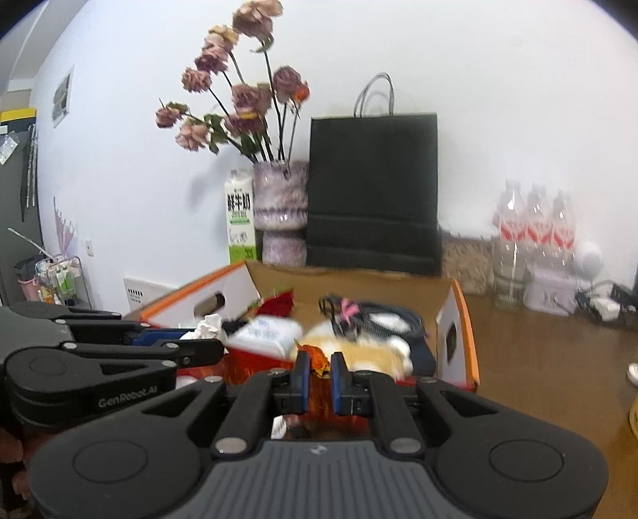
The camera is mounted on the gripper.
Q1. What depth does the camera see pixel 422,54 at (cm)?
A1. 46.6 cm.

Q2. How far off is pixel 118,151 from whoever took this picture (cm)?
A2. 92.8 cm.

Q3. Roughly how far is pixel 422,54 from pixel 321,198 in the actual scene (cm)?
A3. 40.8 cm.

